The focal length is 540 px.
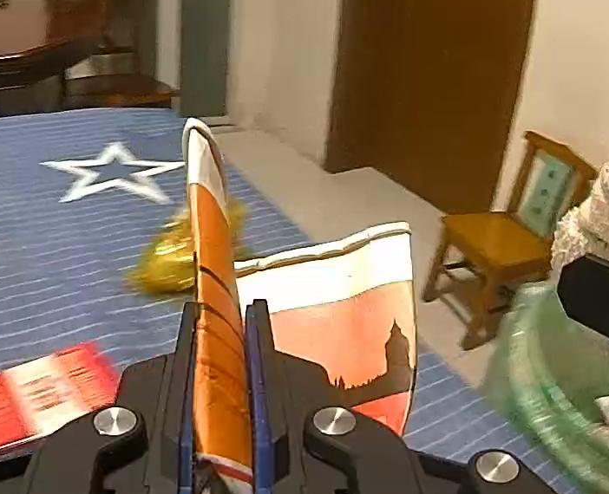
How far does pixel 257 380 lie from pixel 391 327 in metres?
0.043

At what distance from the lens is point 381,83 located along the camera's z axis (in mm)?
2107

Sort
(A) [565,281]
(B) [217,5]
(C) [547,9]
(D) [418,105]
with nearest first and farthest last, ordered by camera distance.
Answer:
(A) [565,281] → (C) [547,9] → (D) [418,105] → (B) [217,5]

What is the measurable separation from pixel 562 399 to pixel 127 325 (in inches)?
11.39

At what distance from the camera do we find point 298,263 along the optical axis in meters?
0.138

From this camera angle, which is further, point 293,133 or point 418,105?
point 293,133

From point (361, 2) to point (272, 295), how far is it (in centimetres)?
198.5

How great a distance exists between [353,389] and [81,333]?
25.2 cm

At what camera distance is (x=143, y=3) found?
6.727ft

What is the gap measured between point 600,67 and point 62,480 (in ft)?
4.588

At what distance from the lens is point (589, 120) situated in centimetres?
120.0

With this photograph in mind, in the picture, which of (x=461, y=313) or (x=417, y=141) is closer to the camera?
(x=461, y=313)

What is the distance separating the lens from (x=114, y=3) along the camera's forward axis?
1.817 m

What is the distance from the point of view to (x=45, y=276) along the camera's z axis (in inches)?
13.99

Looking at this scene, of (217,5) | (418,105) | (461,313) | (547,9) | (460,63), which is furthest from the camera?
(217,5)

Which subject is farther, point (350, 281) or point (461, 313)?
point (461, 313)

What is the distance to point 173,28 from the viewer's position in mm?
2178

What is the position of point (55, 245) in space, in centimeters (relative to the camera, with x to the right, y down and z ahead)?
(-19.5, 0.2, 39.0)

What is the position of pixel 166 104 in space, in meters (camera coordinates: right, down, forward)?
(-0.466, -0.486, 1.729)

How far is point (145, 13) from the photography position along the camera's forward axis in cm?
207.5

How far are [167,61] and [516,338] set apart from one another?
2223 mm

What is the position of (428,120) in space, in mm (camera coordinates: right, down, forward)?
(477, -467, 1943)

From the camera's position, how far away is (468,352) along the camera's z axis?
1.334m
